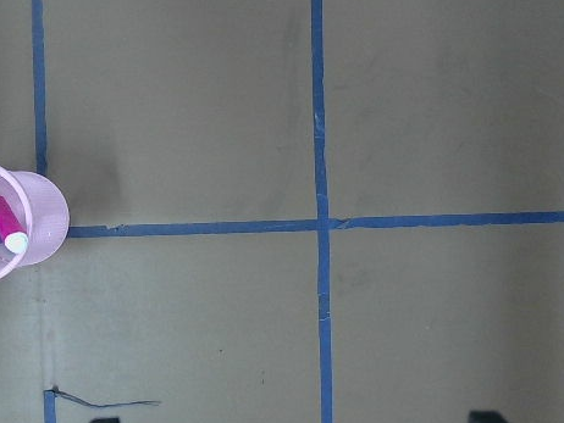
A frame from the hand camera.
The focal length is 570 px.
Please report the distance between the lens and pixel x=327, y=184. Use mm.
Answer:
504 mm
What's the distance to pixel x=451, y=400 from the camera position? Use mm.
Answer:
514 mm
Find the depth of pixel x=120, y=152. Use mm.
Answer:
492 mm
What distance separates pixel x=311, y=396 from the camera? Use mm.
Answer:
505 mm
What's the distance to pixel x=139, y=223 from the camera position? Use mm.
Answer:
494 mm
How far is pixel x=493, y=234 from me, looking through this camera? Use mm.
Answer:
515 mm
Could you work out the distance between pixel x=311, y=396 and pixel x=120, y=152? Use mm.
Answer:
275 mm
